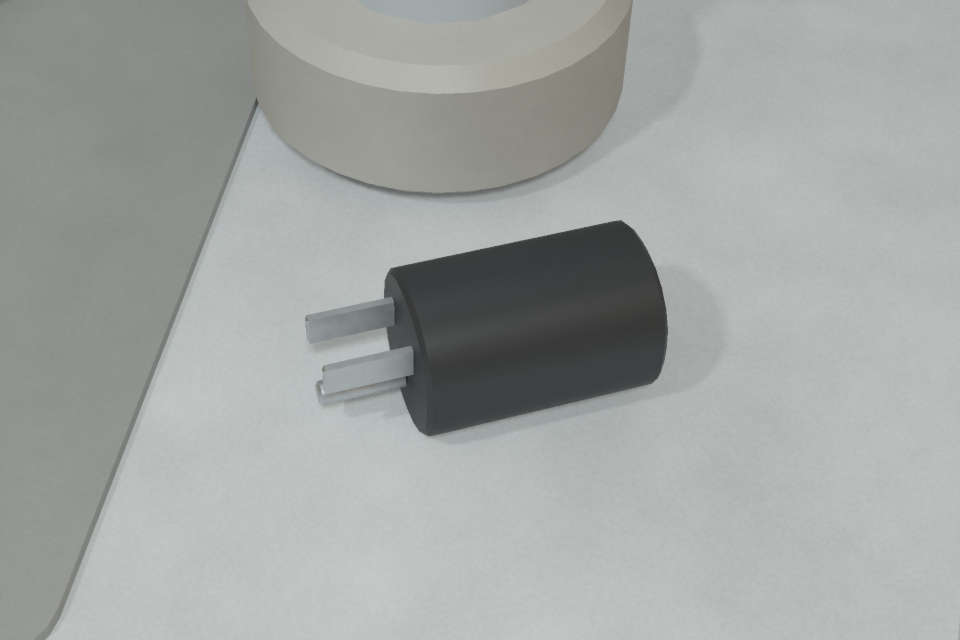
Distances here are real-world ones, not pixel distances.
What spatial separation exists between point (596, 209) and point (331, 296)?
2.47 inches

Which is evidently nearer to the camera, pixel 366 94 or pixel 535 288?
pixel 535 288

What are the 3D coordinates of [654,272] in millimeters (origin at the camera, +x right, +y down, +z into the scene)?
(32, -9, 288)

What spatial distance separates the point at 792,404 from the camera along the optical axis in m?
0.307

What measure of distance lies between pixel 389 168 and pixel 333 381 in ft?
0.223

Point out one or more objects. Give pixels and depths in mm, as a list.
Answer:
- plug (506, 329): 280 mm

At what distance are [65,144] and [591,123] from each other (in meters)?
0.117

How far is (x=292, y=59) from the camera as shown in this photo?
0.325m

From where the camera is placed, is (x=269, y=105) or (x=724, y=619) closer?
(x=724, y=619)

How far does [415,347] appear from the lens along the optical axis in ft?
0.921

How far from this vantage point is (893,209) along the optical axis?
1.135 feet

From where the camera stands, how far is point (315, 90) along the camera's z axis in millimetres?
326

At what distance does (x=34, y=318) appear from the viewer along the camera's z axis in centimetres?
31.3

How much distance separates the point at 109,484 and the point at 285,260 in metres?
0.066

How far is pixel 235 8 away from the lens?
1.263 feet

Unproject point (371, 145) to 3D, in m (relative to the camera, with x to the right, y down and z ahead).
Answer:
(-0.023, -0.037, 0.329)

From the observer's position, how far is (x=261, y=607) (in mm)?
272

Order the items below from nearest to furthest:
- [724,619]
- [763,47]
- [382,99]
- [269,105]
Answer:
[724,619] < [382,99] < [269,105] < [763,47]
